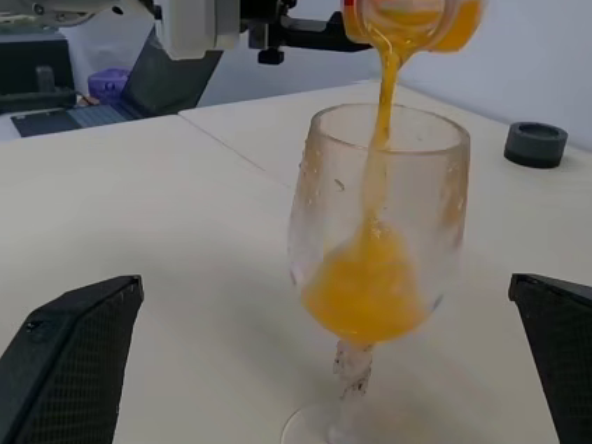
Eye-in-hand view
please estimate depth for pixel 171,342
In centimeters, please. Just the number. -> 34.0
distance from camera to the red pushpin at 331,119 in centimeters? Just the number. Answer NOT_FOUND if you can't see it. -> NOT_FOUND
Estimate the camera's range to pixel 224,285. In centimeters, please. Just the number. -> 39.7
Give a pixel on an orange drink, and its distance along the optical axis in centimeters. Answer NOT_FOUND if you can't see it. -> 386,86, 22.5 cm
